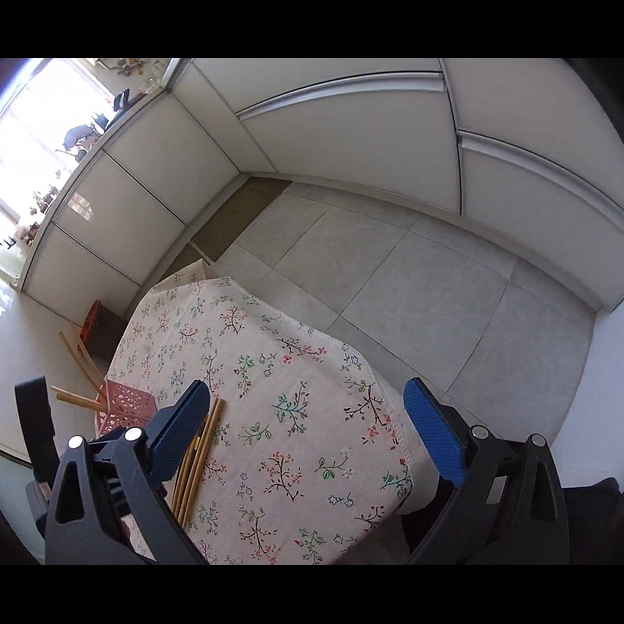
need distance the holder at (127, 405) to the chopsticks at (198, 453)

About 0.148 metres.

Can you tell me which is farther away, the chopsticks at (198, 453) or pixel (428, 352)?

Pixel (428, 352).

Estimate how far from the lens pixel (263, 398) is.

About 0.255 metres.

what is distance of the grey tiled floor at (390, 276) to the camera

About 0.557 metres.

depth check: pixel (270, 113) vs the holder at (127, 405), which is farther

Pixel (270, 113).

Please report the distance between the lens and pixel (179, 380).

About 0.330 metres.

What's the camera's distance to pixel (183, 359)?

About 0.347 metres.

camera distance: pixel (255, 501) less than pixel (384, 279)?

Yep.

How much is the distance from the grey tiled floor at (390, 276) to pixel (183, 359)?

About 0.476 metres.

